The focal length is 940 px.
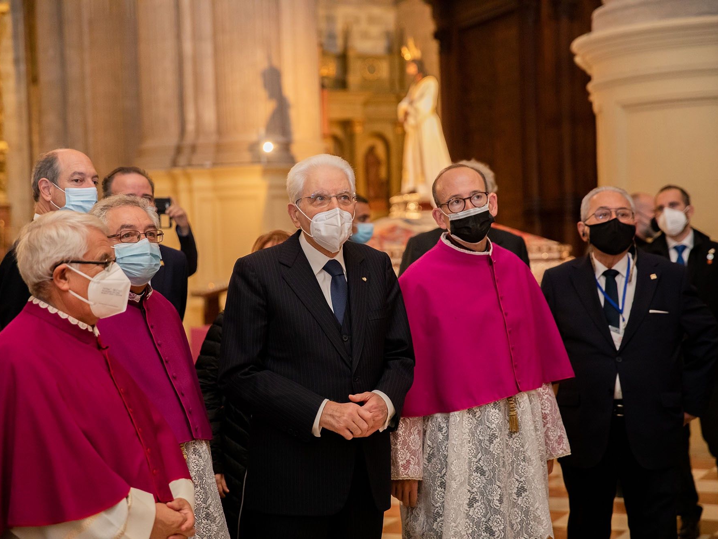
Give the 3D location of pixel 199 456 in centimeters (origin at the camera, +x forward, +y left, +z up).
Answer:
(298, 51, -60)

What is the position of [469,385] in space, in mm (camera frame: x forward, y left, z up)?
(3252, -384, -404)

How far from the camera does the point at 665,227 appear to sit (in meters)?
5.19

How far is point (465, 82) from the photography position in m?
15.4

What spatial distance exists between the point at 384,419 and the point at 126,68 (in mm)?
10620

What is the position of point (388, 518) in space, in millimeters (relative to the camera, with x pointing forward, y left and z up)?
(5389, -172, -1435)

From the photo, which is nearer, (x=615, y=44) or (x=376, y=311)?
(x=376, y=311)

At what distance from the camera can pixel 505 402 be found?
3.34 m

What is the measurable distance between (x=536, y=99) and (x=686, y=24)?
7.39 metres

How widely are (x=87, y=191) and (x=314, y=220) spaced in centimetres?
117

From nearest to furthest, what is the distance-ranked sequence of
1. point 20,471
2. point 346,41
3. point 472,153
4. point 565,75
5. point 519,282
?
point 20,471 → point 519,282 → point 565,75 → point 472,153 → point 346,41

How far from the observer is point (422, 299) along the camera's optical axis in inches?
133

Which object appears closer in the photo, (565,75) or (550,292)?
(550,292)

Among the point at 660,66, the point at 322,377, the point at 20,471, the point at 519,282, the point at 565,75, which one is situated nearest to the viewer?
the point at 20,471

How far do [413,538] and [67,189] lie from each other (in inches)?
73.9

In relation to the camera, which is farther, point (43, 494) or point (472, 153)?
point (472, 153)

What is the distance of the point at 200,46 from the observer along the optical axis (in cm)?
1034

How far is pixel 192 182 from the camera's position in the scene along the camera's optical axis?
10.2 m

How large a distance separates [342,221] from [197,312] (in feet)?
24.4

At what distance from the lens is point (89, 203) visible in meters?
3.67

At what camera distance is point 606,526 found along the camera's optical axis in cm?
388

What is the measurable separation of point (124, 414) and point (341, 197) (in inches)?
39.2

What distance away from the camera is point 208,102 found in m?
10.3
